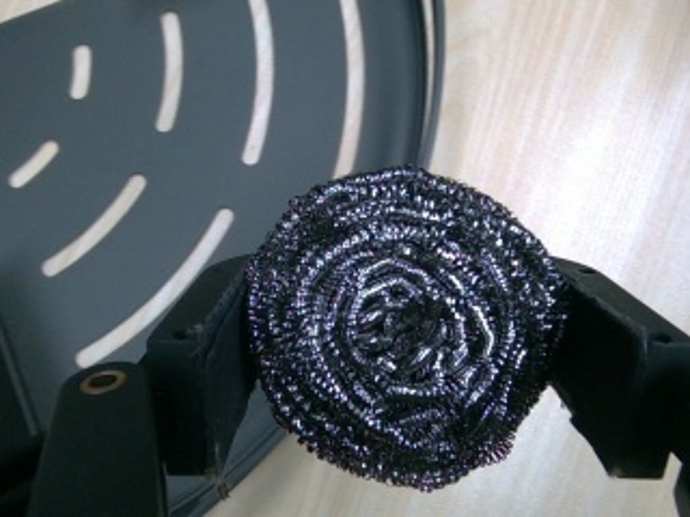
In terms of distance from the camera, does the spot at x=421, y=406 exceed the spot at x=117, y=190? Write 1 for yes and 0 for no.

0

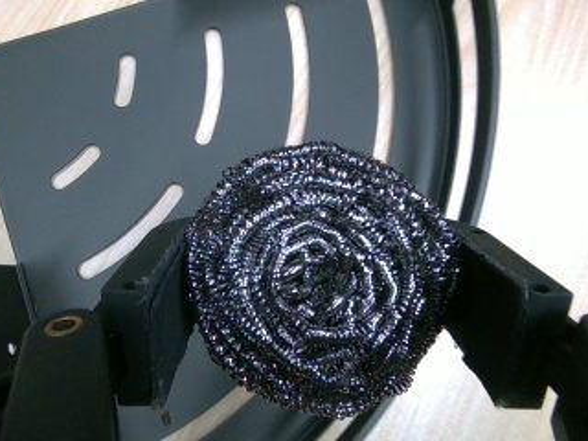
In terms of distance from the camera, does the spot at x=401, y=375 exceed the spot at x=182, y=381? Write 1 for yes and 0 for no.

0

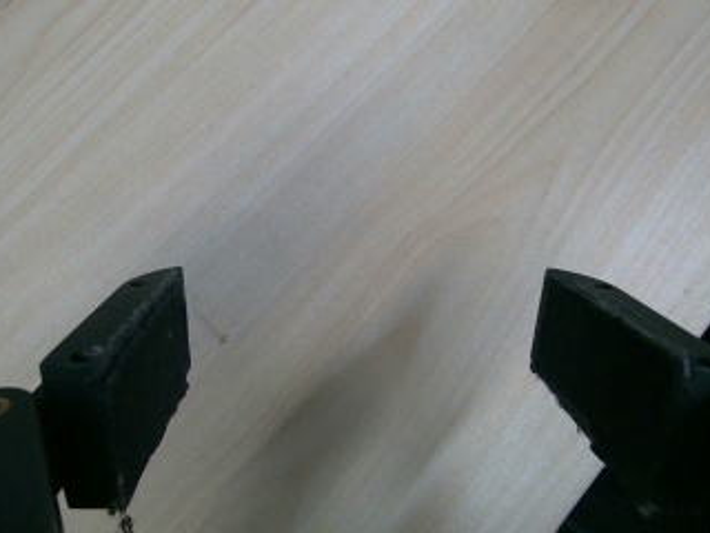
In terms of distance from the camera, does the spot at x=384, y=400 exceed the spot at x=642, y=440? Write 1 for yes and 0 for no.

1

